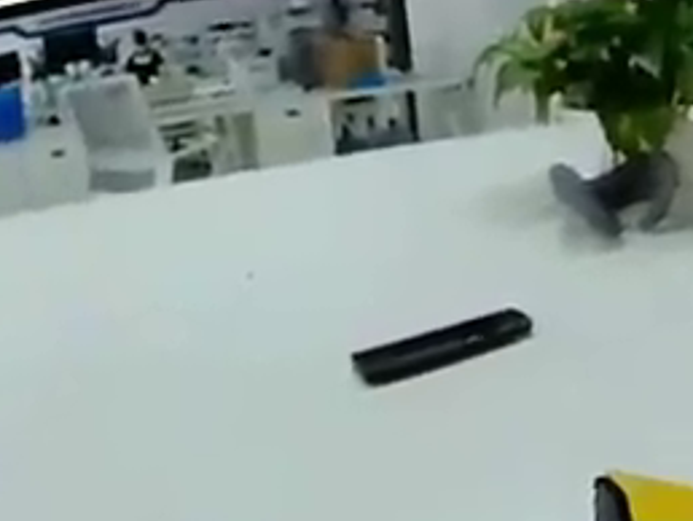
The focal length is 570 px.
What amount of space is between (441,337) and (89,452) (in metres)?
0.277

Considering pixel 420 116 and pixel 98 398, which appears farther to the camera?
pixel 420 116

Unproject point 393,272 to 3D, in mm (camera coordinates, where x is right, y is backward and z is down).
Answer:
(50, -602, 13)

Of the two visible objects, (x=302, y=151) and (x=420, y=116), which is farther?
(x=420, y=116)

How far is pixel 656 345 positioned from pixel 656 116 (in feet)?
1.124

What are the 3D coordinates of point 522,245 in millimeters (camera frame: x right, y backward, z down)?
(202, -633, -14)

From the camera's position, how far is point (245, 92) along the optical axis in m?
3.325

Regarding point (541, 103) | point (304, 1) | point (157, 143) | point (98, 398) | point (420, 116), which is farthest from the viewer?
point (304, 1)

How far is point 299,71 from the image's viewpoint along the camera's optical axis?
11.325 ft

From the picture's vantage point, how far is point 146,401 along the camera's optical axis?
1.345ft

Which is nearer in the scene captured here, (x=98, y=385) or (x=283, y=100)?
(x=98, y=385)

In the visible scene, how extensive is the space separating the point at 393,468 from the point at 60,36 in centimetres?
565.5

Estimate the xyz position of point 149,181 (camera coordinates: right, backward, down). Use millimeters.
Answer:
(-763, -2092, -299)

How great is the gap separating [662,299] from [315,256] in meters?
0.391

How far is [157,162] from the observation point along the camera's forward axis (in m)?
2.072

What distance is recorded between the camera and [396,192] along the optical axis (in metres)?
0.898

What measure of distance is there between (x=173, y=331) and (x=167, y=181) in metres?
1.711

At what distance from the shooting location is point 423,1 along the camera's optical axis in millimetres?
3583

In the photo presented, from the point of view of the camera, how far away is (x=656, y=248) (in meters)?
0.569

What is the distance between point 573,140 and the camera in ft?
3.708

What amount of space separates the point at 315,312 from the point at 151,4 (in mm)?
5305

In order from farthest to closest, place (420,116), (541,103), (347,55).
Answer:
(420,116) → (347,55) → (541,103)

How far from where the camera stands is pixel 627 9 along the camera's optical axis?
0.611 metres
